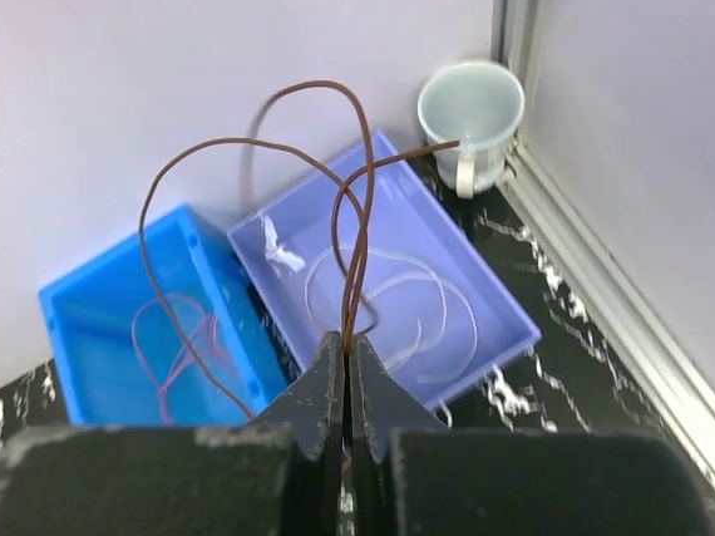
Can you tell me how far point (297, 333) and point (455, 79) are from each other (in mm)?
259

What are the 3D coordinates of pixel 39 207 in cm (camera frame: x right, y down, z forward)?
(-22.7, -4.3, 34.6)

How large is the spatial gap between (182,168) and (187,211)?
4.5cm

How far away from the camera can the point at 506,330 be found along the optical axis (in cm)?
42.5

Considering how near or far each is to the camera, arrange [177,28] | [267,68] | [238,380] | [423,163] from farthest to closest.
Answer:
1. [423,163]
2. [238,380]
3. [267,68]
4. [177,28]

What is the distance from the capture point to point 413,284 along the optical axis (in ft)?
1.51

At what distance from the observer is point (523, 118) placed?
46.8 centimetres

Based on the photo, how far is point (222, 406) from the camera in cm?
46.0

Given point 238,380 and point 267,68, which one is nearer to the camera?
point 267,68

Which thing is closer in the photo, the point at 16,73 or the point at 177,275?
the point at 16,73

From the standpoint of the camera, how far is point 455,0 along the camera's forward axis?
365mm

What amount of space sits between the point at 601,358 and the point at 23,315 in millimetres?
513

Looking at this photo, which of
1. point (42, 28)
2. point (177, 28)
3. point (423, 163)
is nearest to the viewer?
point (42, 28)

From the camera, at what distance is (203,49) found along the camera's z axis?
0.994ft

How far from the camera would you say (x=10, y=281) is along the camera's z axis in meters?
0.40

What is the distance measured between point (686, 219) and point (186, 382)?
1.443 feet

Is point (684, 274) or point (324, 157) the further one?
point (324, 157)

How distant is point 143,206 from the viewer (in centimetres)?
39.6

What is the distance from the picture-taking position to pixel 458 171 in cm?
40.1

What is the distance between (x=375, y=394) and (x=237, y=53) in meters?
0.29

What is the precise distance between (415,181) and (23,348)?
0.42 meters

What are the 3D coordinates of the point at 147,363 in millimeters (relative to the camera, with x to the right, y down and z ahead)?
(-211, 96, 487)

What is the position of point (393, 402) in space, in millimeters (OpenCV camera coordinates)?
(7, 25, 91)
